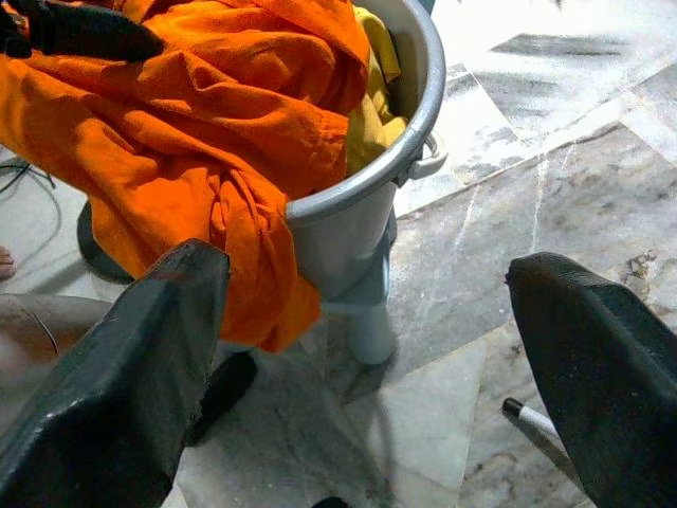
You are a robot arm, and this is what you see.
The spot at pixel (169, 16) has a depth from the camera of 311 mm.
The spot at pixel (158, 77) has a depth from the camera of 285 mm.
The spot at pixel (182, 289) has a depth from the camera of 73 mm.
